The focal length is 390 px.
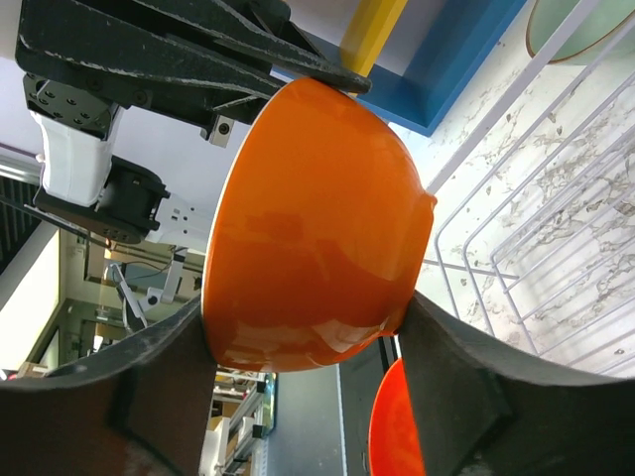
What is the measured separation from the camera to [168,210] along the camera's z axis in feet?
1.704

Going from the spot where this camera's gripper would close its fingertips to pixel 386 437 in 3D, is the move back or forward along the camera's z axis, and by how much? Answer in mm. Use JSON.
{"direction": "forward", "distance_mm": 173}

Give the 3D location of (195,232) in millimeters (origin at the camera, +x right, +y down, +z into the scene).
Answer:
(-165, -9, 535)

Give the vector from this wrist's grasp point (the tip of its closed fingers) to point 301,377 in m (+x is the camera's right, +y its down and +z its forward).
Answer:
(-0.027, 0.260, 0.637)

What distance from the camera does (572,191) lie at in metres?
0.325

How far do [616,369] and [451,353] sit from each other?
0.249m

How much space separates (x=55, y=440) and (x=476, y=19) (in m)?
0.634

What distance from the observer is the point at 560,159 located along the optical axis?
348 millimetres

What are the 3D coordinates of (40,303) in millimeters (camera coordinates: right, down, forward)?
(-3229, 762, 4503)

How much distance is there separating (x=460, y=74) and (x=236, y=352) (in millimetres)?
539

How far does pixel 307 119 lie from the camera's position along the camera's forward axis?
109 millimetres

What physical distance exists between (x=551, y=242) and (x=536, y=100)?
161mm

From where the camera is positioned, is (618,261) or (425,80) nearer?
(618,261)

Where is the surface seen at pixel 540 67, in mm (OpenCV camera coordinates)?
(147, -112, 251)

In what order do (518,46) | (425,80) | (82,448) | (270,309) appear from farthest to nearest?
(425,80) > (518,46) > (270,309) > (82,448)

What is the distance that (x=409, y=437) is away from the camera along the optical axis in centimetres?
31.3

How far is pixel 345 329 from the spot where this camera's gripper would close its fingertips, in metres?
0.035

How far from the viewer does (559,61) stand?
0.301 m

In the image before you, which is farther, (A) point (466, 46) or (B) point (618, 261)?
(A) point (466, 46)

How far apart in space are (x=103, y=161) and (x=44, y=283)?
5136 mm

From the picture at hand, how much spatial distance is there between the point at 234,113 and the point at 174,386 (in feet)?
0.459

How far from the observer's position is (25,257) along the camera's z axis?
4.175 m

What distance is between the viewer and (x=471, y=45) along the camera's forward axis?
52.5cm

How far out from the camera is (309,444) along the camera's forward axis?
0.659m

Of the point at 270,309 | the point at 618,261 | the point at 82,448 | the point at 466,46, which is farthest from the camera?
the point at 466,46

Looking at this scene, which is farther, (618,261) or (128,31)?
(618,261)

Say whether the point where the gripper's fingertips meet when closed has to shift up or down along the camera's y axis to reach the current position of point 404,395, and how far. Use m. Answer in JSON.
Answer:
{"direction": "down", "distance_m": 0.111}
